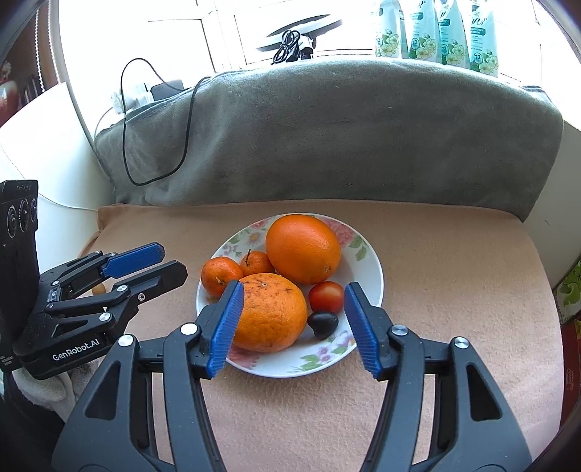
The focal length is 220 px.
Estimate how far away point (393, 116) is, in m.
0.189
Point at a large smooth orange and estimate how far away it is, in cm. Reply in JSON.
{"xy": [303, 249], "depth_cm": 18.9}
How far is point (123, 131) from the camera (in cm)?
29.2
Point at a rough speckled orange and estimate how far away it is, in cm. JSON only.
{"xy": [271, 318], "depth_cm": 14.6}
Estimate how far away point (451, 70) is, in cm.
13.8
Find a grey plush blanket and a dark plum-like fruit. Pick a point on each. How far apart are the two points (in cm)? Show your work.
Grey plush blanket: pixel (327, 138), depth ~ 22.5 cm
Dark plum-like fruit: pixel (322, 324), depth ~ 16.5 cm
Difference across the image ~ 17.3 cm
Depth difference = 22.5 - 16.5 = 6.0 cm
Total distance = sqrt(difference across the image**2 + depth difference**2) = sqrt(17.3**2 + 6.0**2) = 18.3 cm
